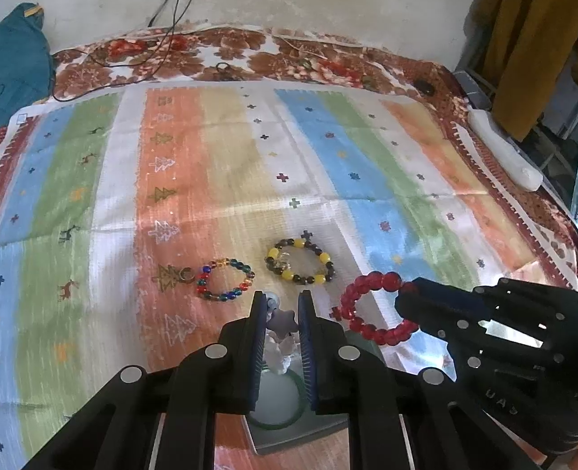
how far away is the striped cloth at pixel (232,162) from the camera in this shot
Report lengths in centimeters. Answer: 43.6 cm.
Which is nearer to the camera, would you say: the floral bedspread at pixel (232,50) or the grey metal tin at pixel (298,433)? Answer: The grey metal tin.
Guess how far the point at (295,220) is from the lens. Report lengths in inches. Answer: 15.4 in.
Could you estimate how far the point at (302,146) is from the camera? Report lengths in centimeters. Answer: 50.3 cm.
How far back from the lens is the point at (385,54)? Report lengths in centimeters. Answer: 89.4 cm.
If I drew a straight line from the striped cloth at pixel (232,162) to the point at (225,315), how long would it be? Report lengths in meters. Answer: 0.254 m.
